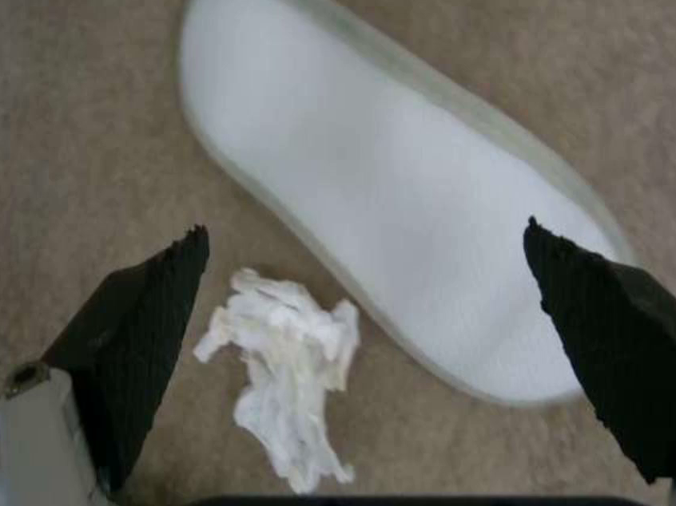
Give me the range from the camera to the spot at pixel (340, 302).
I'd estimate 9.2 in.
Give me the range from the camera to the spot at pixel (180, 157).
I'd estimate 9.0 in.
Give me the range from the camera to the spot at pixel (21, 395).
I'd estimate 2.5 in.
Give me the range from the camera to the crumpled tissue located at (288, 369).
I'd estimate 9.1 in.
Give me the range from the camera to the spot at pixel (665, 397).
I'd estimate 3.0 in.
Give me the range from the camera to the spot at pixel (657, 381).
I'd estimate 3.1 in.
